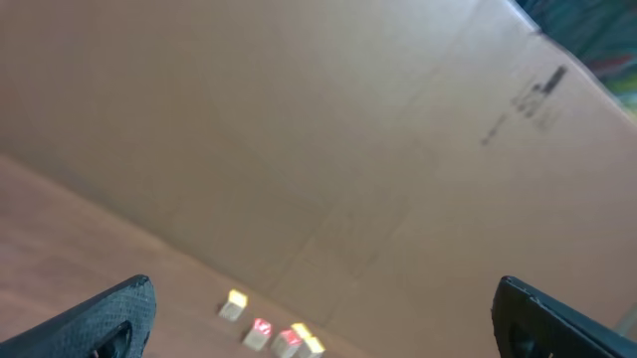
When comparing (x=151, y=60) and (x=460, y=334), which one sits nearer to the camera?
(x=151, y=60)

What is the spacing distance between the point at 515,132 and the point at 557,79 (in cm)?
14.1

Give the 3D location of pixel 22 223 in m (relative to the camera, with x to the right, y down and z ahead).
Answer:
(-0.397, 0.058, 0.427)

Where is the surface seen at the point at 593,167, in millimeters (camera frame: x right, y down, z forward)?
(620, -27, 725)

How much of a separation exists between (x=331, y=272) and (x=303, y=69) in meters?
0.41

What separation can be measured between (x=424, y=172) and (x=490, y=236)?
225mm

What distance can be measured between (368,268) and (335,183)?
0.655 feet

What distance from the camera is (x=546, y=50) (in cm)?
65.7

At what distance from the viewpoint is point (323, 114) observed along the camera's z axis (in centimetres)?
61.3

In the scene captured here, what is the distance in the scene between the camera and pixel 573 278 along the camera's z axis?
2.564 ft

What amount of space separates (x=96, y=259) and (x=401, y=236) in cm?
54.3

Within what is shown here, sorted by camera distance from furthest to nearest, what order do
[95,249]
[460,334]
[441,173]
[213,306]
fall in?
[460,334]
[441,173]
[213,306]
[95,249]

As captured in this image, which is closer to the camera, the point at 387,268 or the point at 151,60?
the point at 151,60

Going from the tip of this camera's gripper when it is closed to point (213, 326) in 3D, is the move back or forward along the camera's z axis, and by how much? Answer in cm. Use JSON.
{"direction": "forward", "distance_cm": 38.4}

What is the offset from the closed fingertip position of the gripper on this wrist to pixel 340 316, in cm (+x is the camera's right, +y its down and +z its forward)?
(4.6, 26.3, 60.2)

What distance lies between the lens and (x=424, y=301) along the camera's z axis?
0.73 metres

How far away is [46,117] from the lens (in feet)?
1.79

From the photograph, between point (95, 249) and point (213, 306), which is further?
point (213, 306)

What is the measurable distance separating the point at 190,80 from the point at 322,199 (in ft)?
1.07

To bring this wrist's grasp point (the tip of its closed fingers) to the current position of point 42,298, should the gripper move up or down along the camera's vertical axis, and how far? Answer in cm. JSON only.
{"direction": "down", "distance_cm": 9.7}

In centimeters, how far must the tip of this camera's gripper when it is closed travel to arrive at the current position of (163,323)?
41.8

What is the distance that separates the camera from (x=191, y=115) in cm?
57.9

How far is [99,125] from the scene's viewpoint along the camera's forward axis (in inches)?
22.03

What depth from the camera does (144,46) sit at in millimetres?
548

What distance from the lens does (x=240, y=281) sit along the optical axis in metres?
0.65

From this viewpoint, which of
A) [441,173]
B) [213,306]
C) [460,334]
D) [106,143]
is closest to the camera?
[213,306]

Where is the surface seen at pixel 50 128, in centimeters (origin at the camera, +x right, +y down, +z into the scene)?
(-46.3, -8.7, 54.9)
